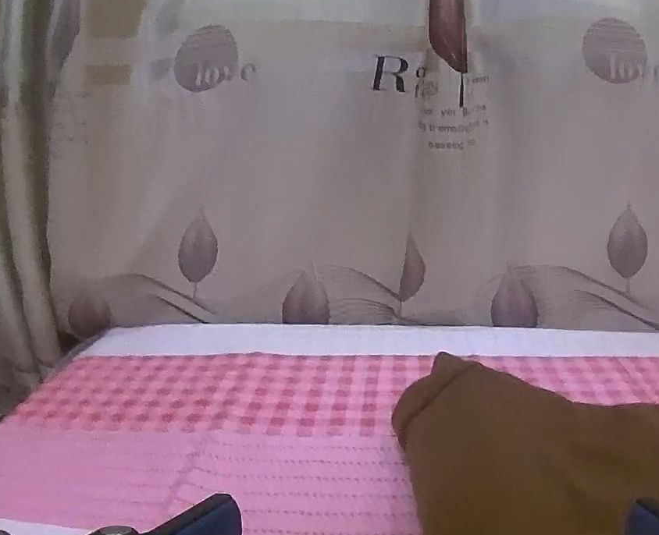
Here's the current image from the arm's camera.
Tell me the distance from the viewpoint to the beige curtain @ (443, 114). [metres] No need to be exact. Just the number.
0.58

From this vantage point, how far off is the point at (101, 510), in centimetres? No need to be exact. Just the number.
36

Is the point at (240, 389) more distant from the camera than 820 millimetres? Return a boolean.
False

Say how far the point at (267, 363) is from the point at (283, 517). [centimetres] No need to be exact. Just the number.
25

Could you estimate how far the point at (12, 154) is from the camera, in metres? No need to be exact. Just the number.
0.61

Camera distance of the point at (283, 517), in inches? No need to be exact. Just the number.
14

